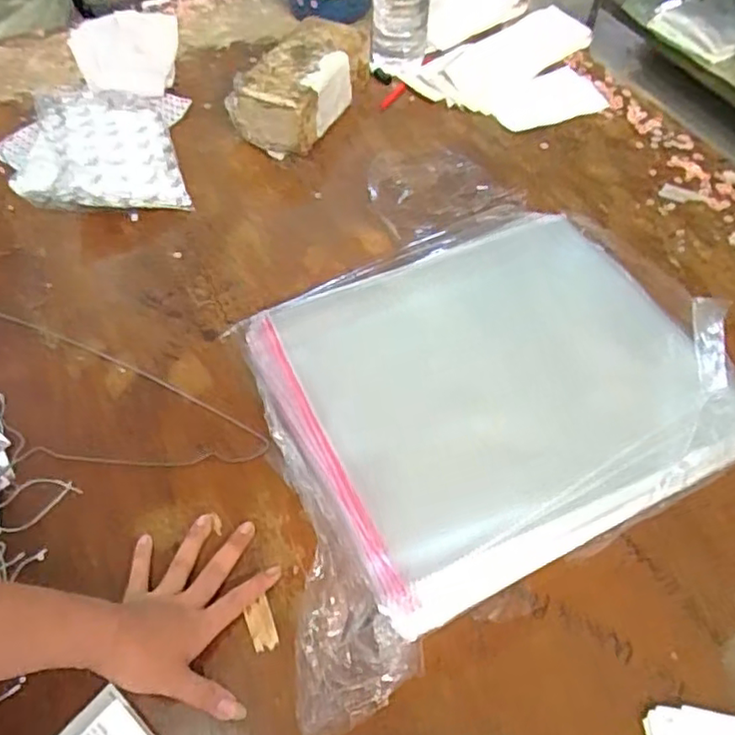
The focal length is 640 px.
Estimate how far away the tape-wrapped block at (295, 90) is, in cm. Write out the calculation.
Opposite edges: (355, 27), (246, 142)
True size ≈ 21.2 cm
Apparent size = √((355 - 246)² + (142 - 27)²) = 158 px
Depth = focal length × true size / apparent size = 640 × 21.2 / 158 = 85.9 cm
